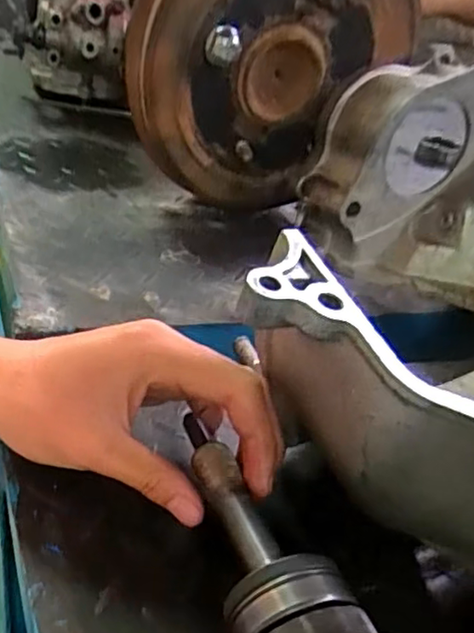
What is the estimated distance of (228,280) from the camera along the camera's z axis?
0.510 meters

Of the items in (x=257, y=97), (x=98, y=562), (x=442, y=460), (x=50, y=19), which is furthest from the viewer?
(x=50, y=19)

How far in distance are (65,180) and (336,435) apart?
1.502 ft

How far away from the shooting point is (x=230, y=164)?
1.885 ft

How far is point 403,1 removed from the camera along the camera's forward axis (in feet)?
1.793

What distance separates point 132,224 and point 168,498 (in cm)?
34.8

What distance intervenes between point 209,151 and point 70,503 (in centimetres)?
36.4

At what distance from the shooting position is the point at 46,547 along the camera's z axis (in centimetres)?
26.1

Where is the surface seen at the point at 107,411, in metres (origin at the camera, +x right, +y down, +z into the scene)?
(-0.055, 0.041, 0.258)

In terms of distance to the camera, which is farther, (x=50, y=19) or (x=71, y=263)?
(x=50, y=19)

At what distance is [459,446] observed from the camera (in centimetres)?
21.9

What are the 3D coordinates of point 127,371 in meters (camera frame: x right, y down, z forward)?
(-0.047, 0.023, 0.259)

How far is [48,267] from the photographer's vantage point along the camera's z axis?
0.470 metres

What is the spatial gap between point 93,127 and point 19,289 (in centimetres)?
37.4

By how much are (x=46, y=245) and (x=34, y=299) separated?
0.280 feet

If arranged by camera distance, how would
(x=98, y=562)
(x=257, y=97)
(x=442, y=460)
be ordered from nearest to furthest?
(x=442, y=460) → (x=98, y=562) → (x=257, y=97)

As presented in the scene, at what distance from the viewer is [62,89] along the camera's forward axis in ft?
2.651

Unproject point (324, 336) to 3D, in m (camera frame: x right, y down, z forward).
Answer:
(0.029, 0.009, 0.230)

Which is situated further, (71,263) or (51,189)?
(51,189)

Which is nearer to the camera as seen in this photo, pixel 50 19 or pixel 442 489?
pixel 442 489

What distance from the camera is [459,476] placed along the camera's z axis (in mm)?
229

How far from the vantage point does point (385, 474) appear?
242 millimetres

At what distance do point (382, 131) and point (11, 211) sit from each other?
11.46 inches
